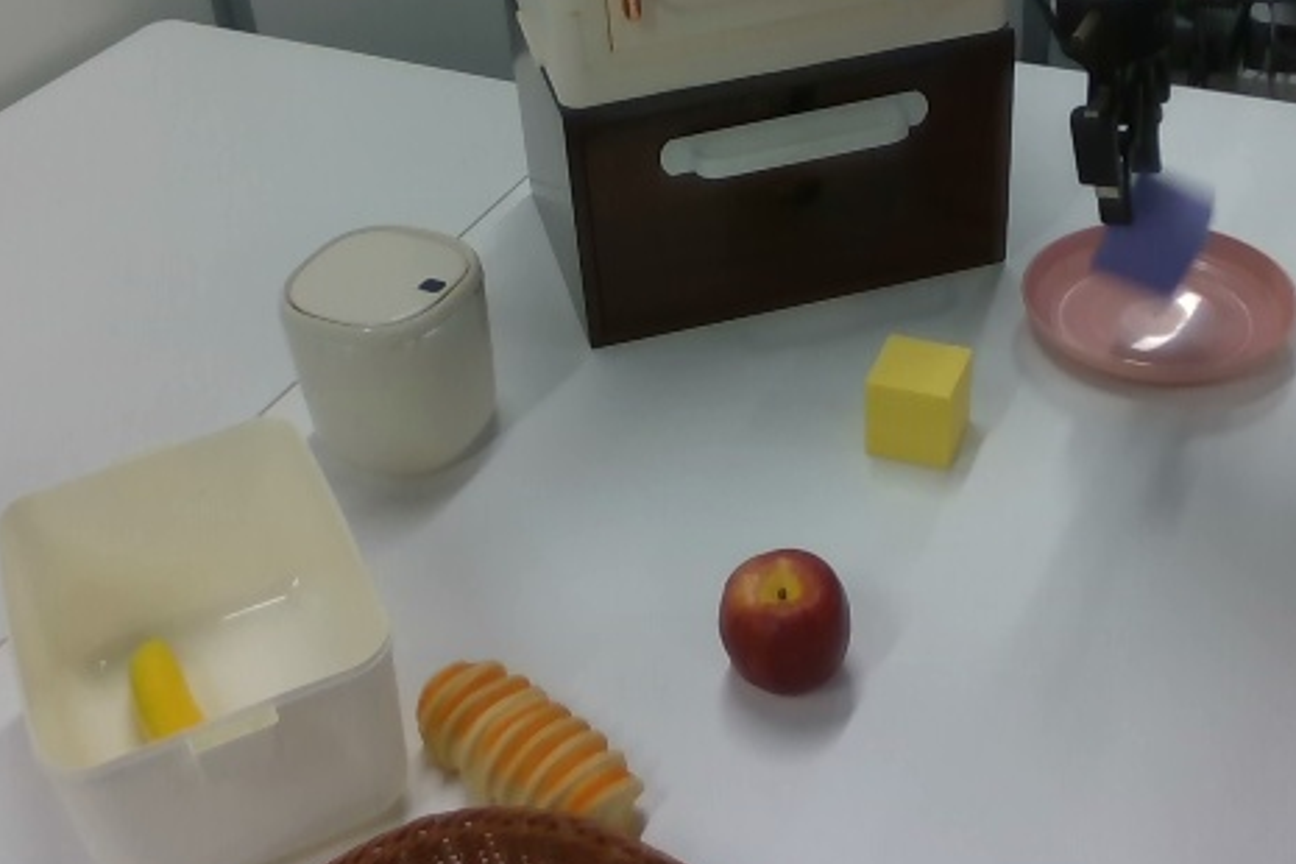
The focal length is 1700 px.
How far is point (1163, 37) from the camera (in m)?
1.12
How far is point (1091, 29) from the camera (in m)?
1.12
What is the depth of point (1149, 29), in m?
1.11
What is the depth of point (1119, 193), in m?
1.16
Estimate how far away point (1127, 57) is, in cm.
111.8
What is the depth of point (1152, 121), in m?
1.21
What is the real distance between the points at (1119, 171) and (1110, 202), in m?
0.04
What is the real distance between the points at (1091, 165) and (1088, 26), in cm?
9.7
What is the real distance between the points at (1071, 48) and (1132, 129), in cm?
6.9
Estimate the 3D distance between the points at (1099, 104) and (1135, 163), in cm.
13.2
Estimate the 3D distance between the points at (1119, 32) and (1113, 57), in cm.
1.9
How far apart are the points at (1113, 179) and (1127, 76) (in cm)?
7.0
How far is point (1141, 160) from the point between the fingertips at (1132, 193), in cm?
3.4
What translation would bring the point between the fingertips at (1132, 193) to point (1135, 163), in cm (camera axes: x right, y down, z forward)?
0.9, -2.3, 2.4
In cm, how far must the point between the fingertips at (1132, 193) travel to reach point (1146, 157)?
3.5
